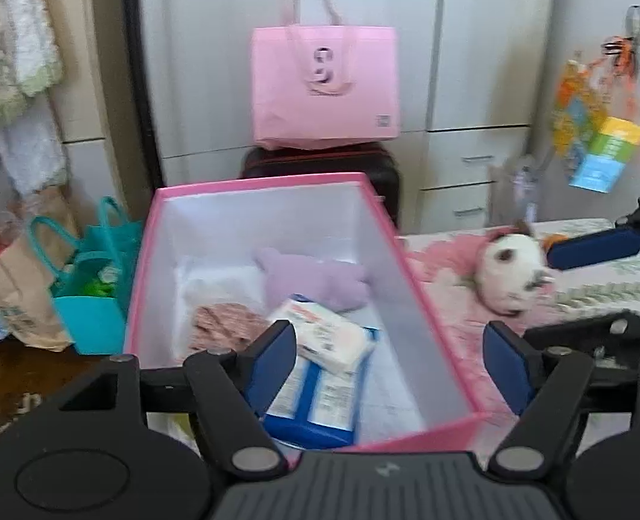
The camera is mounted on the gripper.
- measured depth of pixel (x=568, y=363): 9 centimeters
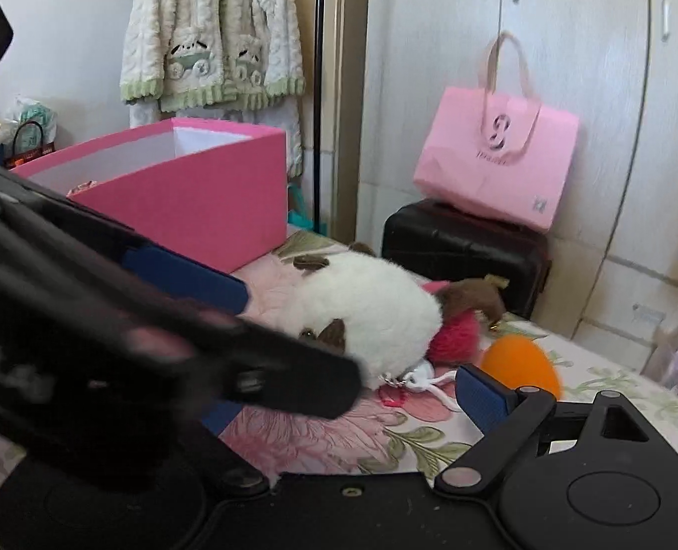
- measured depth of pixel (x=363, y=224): 110 centimeters
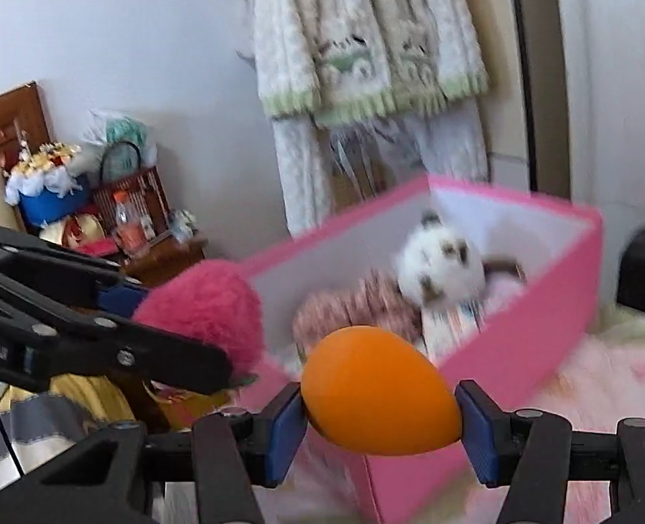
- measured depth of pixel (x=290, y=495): 31 centimeters
